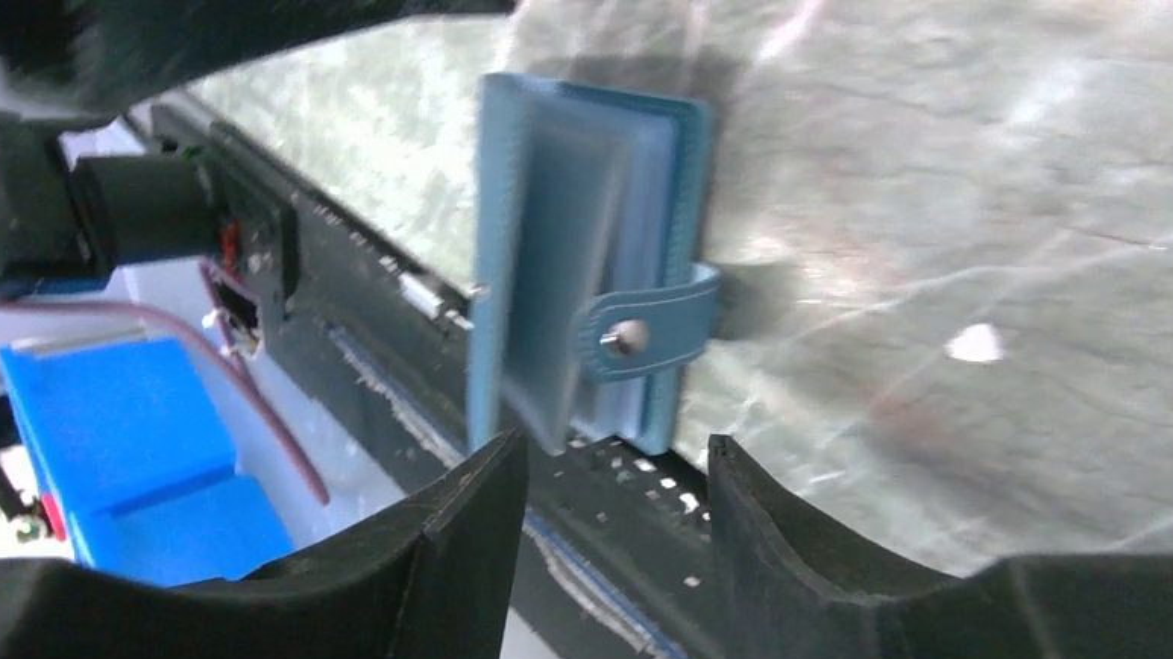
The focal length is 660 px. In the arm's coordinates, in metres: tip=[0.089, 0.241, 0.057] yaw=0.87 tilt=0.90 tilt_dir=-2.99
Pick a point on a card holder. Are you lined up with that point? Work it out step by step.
Card holder: pixel (592, 307)
Where the gripper would land, going straight down: (741, 387)
Gap right in the image ≈ -0.008 m
Gap up in the image ≈ 0.030 m
Image right, in the arm's axes = (cos(yaw), sin(yaw)) = (cos(0.87), sin(0.87)) = (0.645, 0.764)
Image up, in the arm's axes = (-sin(yaw), cos(yaw)) = (-0.764, 0.645)
Move = gap right × image right + gap up × image up = -0.008 × (0.645, 0.764) + 0.030 × (-0.764, 0.645) = (-0.028, 0.013) m
Target = tip + move = (0.089, 0.241) + (-0.028, 0.013) = (0.061, 0.254) m
Length of the move = √((-0.028)² + 0.013²) = 0.031 m
Lined up (within 0.02 m)? 0.031 ≥ 0.02, so no
